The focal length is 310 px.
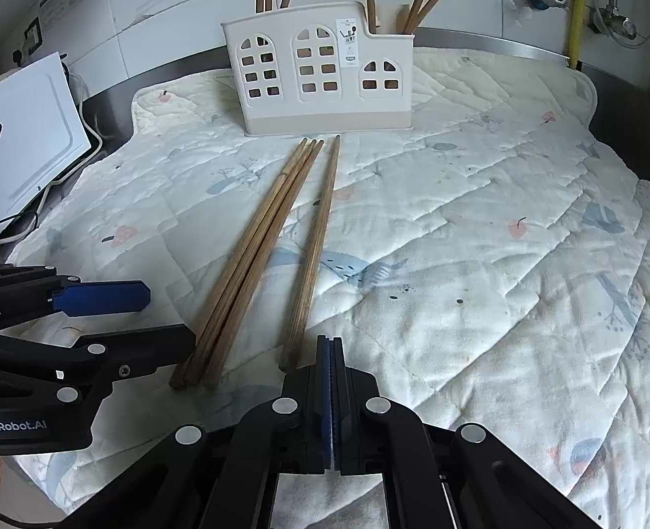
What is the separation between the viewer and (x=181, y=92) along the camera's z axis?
1.364 ft

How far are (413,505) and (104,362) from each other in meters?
0.102

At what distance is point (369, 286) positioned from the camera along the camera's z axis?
0.504 ft

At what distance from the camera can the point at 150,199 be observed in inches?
9.89

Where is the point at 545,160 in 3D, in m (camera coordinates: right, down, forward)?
(0.223, -0.106, 0.239)

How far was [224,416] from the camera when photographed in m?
0.112

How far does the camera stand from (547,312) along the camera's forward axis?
4.91 inches

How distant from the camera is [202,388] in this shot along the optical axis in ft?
0.400

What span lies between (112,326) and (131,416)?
65 millimetres

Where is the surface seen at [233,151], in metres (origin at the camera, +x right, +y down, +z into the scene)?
(-0.097, -0.120, 0.301)

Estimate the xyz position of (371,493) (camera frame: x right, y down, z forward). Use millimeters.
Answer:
(16, 79, 84)

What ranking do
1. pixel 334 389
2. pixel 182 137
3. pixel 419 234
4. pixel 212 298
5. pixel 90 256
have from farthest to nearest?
pixel 182 137 > pixel 90 256 > pixel 419 234 > pixel 212 298 > pixel 334 389

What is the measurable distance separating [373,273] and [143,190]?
0.251 m

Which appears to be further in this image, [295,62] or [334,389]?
[295,62]

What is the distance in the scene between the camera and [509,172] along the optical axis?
0.223 meters

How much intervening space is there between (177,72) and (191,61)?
0.034m

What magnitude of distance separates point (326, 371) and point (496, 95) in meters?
0.436

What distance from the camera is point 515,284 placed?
141 millimetres

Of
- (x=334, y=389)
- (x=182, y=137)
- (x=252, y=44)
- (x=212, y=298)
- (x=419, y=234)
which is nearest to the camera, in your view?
(x=334, y=389)

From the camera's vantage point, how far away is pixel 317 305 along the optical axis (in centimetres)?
15.0

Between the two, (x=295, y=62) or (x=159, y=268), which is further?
(x=295, y=62)

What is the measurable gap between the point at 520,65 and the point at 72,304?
0.536 metres
